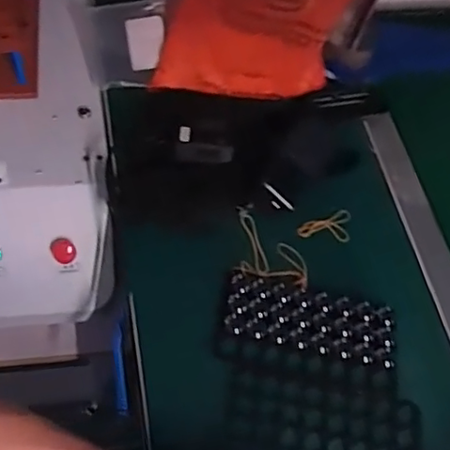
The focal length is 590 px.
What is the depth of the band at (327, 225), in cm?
73.9
